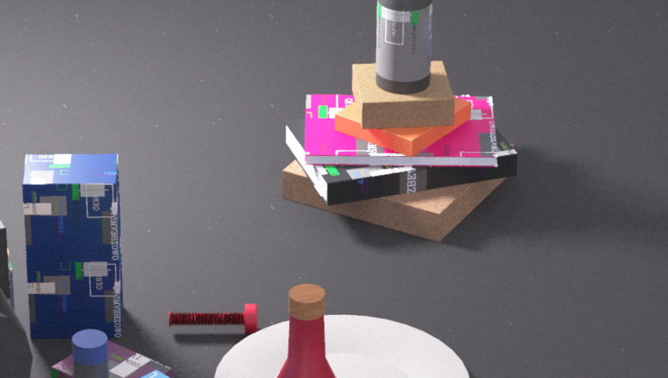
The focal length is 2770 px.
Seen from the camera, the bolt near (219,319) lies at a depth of 2.78 m.
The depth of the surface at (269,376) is 2.71 m.
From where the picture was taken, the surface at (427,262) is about 2.91 m away.
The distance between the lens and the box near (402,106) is 2.96 m.
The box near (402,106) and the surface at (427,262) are 0.17 m apart.
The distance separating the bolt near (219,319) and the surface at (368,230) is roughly 0.26 m.
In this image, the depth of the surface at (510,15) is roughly 3.44 m.
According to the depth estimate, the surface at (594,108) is 3.22 m from the camera.
